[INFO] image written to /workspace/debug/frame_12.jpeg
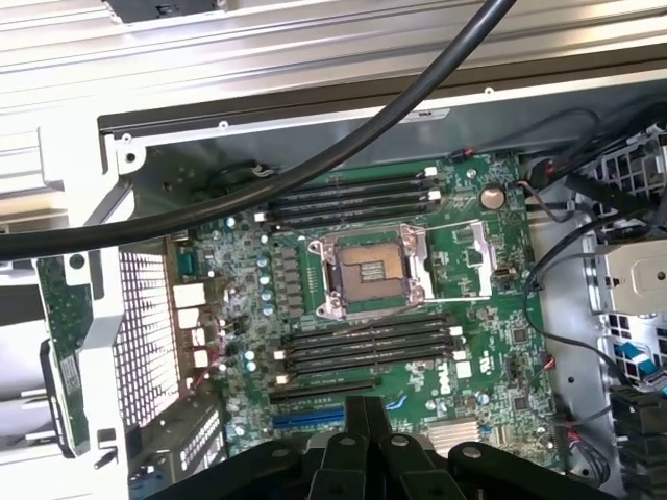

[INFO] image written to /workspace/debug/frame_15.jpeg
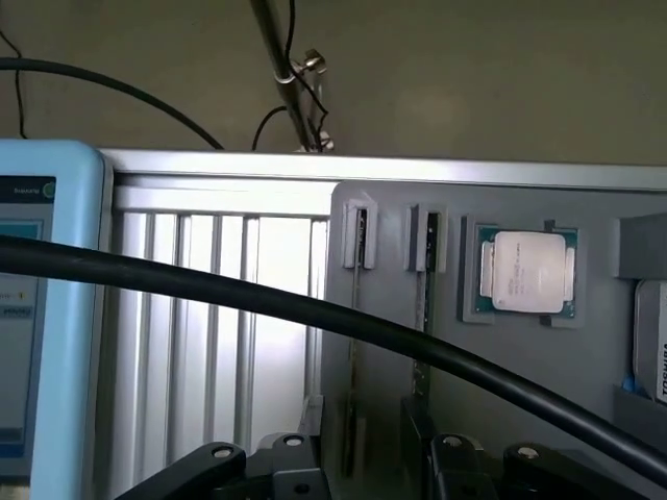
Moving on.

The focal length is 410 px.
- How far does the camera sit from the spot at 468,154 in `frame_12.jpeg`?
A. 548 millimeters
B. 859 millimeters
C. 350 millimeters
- C
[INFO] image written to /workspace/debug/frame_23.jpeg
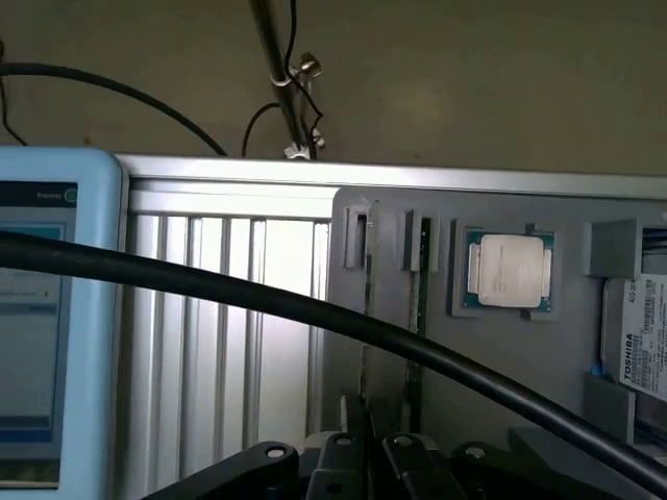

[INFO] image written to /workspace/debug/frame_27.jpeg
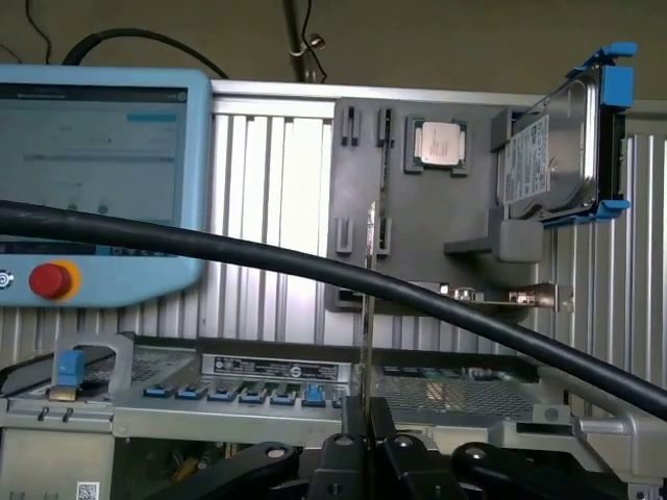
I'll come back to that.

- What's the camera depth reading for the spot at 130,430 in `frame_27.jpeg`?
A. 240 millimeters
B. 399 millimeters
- A
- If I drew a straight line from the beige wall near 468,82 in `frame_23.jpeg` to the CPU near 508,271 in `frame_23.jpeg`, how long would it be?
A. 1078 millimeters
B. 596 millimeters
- A
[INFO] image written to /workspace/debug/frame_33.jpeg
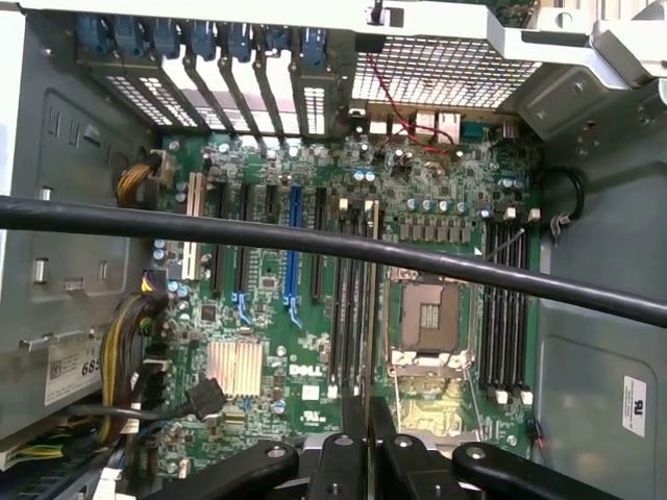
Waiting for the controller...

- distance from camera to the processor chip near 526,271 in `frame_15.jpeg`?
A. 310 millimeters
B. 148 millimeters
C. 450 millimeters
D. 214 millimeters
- D
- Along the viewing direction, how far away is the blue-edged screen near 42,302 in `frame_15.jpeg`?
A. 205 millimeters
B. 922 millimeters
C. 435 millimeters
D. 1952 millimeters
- A
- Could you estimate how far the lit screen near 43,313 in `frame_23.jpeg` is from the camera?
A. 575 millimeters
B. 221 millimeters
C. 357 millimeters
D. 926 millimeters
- B
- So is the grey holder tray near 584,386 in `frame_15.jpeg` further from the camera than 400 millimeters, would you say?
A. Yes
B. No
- B
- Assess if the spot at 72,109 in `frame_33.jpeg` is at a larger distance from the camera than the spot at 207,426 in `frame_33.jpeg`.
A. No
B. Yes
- A
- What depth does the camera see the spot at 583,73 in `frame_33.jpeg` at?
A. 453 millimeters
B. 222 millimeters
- B
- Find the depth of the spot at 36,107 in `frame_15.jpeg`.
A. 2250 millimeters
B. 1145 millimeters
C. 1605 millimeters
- B
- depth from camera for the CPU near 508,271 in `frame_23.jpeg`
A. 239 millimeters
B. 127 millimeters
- A
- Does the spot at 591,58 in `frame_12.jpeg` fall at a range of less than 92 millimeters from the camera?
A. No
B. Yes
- A
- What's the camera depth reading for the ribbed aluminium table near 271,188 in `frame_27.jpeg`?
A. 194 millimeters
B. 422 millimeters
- B
